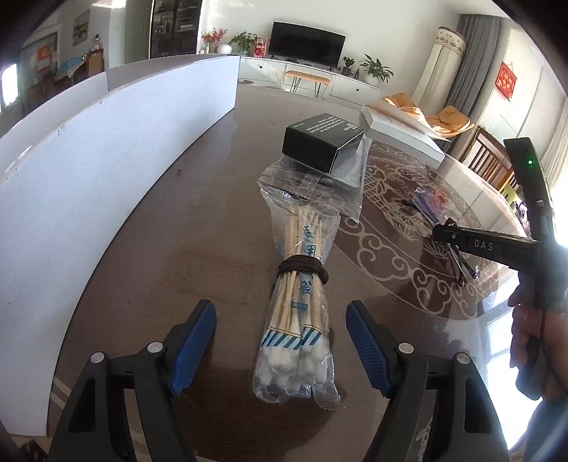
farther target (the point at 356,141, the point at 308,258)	the point at 356,141
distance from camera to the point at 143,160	145 mm
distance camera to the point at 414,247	188 mm
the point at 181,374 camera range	65 mm
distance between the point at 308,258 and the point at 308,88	2750 mm
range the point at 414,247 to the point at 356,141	133 mm
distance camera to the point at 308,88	2096 mm
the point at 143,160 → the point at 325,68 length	2918 mm
